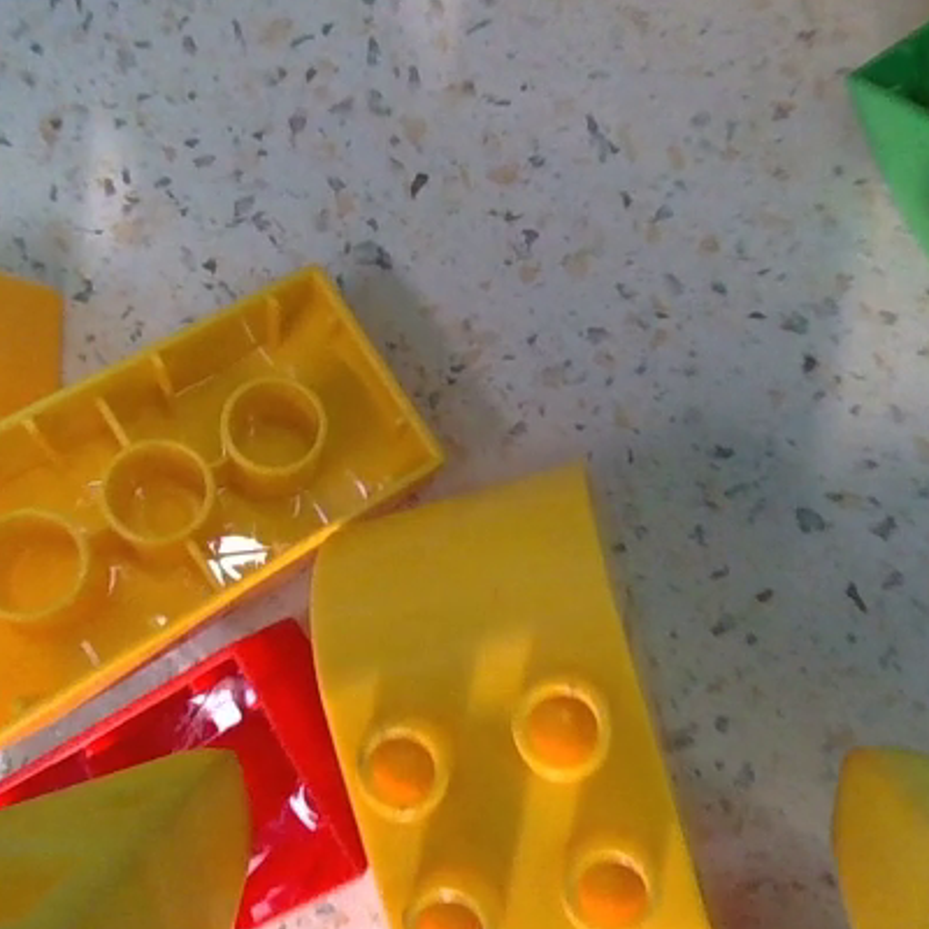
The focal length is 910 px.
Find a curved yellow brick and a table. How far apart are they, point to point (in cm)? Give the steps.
Curved yellow brick: pixel (500, 707), depth ≈ 8.9 cm
Table: pixel (595, 124), depth ≈ 12.6 cm
Offset across the image ≈ 7.2 cm
Depth offset = 12.6 - 8.9 = 3.7 cm
Straight-line distance = sqrt(offset across the image^2 + depth offset^2) = sqrt(7.2^2 + 3.7^2) = 8.1 cm
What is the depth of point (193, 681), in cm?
10.9
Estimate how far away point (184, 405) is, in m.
0.114
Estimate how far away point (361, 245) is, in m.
0.130
